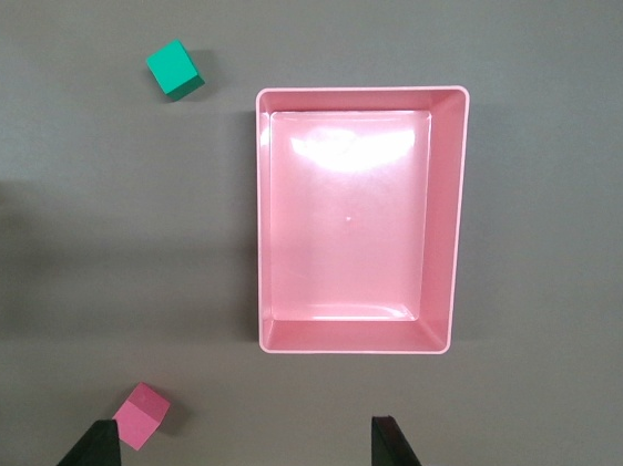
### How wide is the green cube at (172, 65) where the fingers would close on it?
Just about 2.0 in.

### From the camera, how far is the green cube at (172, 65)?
The camera is 20.8 in from the green cube at (172, 65).

